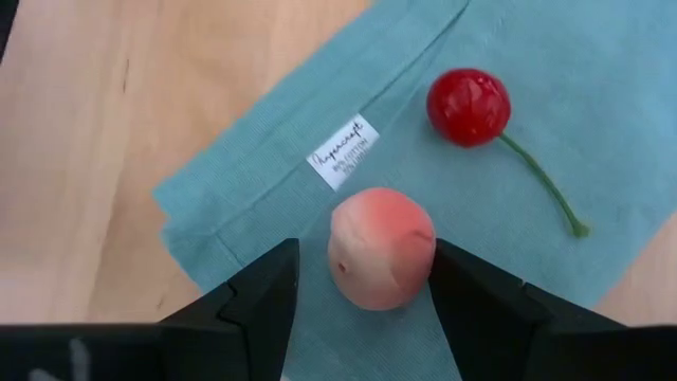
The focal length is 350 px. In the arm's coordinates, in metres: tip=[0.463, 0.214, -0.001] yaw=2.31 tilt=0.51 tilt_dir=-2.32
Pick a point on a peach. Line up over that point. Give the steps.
Peach: at (380, 260)
Where the gripper would land: (369, 251)
Error right in the image ~ 0.002 m
Error up in the image ~ -0.002 m
Image right, in the arm's axes = (cos(yaw), sin(yaw)) = (cos(2.31), sin(2.31)) = (-0.674, 0.739)
Image up, in the arm's axes = (-sin(yaw), cos(yaw)) = (-0.739, -0.674)
Move = error right * image right + error up * image up = 0.002 * (-0.674, 0.739) + (-0.002) * (-0.739, -0.674) = (0.000, 0.003) m
New position = tip + move = (0.463, 0.214) + (0.000, 0.003) = (0.463, 0.217) m
Length of the move = sqrt(0.000**2 + 0.003**2) = 0.003 m
Lined up to begin with (within 0.02 m)? 0.003 < 0.02, so yes
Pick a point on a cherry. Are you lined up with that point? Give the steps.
Cherry: at (469, 108)
Where the gripper would land: (369, 251)
Error right in the image ~ 0.029 m
Error up in the image ~ 0.042 m
Image right, in the arm's axes = (cos(yaw), sin(yaw)) = (cos(2.31), sin(2.31)) = (-0.674, 0.739)
Image up, in the arm's axes = (-sin(yaw), cos(yaw)) = (-0.739, -0.674)
Move = error right * image right + error up * image up = 0.029 * (-0.674, 0.739) + 0.042 * (-0.739, -0.674) = (-0.051, -0.007) m
New position = tip + move = (0.463, 0.214) + (-0.051, -0.007) = (0.412, 0.207) m
Length of the move = sqrt((-0.051)**2 + (-0.007)**2) = 0.051 m
Lined up (within 0.02 m)? 0.051 >= 0.02, so no
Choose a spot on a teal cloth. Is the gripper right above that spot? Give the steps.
Teal cloth: at (592, 106)
Where the gripper would land: (369, 251)
Error right in the image ~ 0.074 m
Error up in the image ~ 0.047 m
Image right, in the arm's axes = (cos(yaw), sin(yaw)) = (cos(2.31), sin(2.31)) = (-0.674, 0.739)
Image up, in the arm's axes = (-sin(yaw), cos(yaw)) = (-0.739, -0.674)
Move = error right * image right + error up * image up = 0.074 * (-0.674, 0.739) + 0.047 * (-0.739, -0.674) = (-0.085, 0.023) m
New position = tip + move = (0.463, 0.214) + (-0.085, 0.023) = (0.378, 0.237) m
Length of the move = sqrt((-0.085)**2 + 0.023**2) = 0.088 m
Lined up (within 0.02 m)? 0.088 >= 0.02, so no
